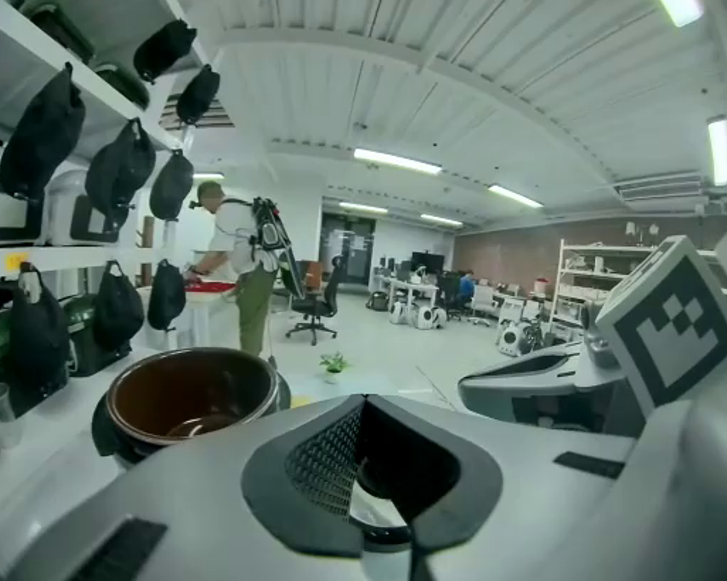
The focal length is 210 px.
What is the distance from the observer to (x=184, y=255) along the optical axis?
3.491m

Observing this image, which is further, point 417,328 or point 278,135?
point 417,328

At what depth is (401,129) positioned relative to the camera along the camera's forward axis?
243.5cm

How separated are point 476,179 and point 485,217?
200.1 cm

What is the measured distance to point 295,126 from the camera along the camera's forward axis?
2.504m

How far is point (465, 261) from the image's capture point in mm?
5609

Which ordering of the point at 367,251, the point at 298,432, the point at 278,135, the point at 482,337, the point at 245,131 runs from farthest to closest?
the point at 367,251 > the point at 482,337 > the point at 278,135 > the point at 245,131 > the point at 298,432

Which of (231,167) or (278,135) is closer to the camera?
(278,135)

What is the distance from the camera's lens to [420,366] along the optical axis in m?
2.354

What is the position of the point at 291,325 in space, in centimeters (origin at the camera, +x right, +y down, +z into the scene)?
(-110.8, 53.6, 317.4)

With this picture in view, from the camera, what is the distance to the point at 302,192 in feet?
13.931

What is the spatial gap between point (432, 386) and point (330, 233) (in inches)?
160.13

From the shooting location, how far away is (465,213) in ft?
17.042

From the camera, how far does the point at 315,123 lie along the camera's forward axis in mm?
2441

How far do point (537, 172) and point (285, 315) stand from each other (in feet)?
16.074

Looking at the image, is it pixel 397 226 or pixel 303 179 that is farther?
pixel 397 226

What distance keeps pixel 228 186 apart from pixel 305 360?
3.884 meters

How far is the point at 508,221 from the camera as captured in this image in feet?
15.183

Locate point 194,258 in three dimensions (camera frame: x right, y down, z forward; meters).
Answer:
(-3.328, -0.623, 3.563)

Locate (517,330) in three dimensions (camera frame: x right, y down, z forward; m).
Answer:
(2.269, 0.600, 2.737)

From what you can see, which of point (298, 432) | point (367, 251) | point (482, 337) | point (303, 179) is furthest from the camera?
point (367, 251)

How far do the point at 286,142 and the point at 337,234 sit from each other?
2390 millimetres

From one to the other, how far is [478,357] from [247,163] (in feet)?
17.591
